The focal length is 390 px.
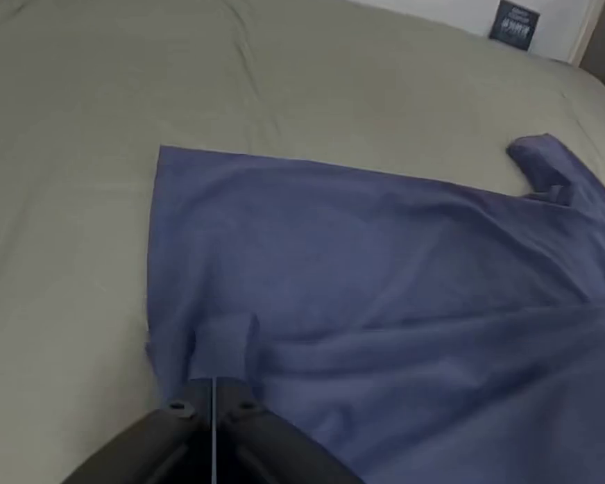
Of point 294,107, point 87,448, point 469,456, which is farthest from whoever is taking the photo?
point 294,107

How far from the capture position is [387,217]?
1.077 feet

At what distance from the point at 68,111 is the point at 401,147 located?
36.0 centimetres

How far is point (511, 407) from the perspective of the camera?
243 mm

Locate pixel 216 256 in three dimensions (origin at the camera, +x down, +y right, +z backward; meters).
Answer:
(0.011, -0.061, -0.277)

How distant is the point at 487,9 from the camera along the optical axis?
1023 millimetres

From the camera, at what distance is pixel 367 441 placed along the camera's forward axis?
8.12 inches

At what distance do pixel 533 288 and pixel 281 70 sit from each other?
0.383 meters

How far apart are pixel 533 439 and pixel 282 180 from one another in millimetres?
290

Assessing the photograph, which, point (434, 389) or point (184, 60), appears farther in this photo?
point (184, 60)

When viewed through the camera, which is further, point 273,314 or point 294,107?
point 294,107

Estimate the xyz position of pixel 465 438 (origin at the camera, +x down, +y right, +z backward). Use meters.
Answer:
(0.124, 0.108, -0.224)

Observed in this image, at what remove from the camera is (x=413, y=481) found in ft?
0.655

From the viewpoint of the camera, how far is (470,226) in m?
0.339

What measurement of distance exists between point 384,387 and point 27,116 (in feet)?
1.343

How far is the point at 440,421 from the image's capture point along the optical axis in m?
0.228

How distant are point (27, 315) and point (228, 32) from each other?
0.494m

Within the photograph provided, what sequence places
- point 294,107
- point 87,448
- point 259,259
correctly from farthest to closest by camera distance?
point 294,107 → point 259,259 → point 87,448

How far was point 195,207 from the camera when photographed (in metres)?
0.301

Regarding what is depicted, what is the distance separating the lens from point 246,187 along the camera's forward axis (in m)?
0.324

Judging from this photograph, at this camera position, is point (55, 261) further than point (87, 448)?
Yes

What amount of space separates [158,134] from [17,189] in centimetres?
14.2

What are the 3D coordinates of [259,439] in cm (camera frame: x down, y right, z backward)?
(4.5, -0.8, -8.3)
